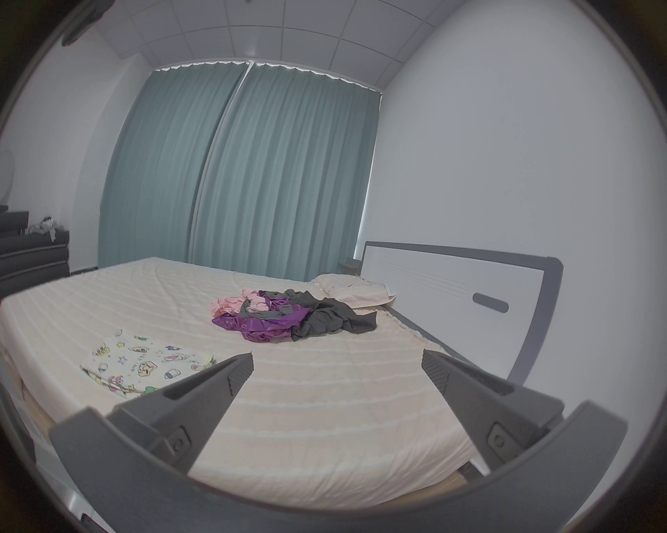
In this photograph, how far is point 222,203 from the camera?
1584 millimetres

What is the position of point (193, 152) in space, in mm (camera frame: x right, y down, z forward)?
(-1480, -1210, 1402)

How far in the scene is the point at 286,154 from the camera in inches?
65.01

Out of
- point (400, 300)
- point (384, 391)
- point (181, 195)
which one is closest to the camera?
point (384, 391)

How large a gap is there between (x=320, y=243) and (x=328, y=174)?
0.751 m

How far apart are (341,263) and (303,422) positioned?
5.805 ft

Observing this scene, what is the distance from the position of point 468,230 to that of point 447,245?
129 millimetres

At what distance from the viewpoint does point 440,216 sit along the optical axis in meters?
0.848

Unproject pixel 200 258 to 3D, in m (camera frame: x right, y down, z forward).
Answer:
(-1.371, -0.088, 1.608)

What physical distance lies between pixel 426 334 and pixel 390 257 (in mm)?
618

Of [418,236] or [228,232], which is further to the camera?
[228,232]

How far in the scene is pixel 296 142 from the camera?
1.652 metres

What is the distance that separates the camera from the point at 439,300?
2.493 ft

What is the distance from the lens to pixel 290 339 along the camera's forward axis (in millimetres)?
604

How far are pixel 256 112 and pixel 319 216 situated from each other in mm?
1387

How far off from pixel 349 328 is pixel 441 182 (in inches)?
35.99

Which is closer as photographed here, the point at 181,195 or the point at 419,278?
the point at 419,278

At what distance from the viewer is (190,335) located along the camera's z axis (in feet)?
1.524

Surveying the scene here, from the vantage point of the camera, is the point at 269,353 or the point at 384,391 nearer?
the point at 384,391

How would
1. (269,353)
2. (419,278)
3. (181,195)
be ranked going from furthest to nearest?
(181,195), (419,278), (269,353)

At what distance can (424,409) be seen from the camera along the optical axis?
353mm

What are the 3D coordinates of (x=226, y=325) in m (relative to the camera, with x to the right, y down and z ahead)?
(-0.381, 0.209, 0.570)

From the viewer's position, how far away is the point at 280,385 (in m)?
0.388
